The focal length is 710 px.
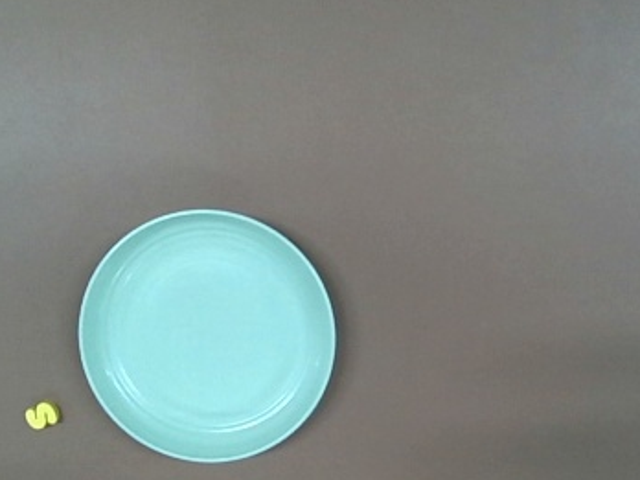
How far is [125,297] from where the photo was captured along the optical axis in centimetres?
55.7

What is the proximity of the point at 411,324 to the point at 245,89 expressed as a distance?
8.80 inches

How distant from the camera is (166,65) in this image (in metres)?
0.557

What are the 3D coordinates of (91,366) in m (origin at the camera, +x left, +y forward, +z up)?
(0.178, 0.547, -0.099)

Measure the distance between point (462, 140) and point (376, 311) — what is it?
0.487 ft

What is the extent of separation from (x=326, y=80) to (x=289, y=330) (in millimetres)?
195

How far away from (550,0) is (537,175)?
129 mm

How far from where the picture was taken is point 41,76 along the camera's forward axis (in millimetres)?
559

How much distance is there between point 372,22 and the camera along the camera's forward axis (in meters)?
0.554

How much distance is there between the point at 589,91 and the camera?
55.5cm

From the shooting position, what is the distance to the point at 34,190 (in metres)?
0.564

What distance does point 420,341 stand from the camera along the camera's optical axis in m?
0.567

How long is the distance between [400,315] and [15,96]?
1.127 feet

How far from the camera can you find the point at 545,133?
557 mm

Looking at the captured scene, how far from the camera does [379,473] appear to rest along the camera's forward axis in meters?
0.574

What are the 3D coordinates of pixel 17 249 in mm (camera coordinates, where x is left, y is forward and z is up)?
(240, 566, -8)

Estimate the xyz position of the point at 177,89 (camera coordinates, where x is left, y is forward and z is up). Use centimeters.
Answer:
(10.9, 55.8, 11.4)

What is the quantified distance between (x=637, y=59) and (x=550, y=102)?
72mm
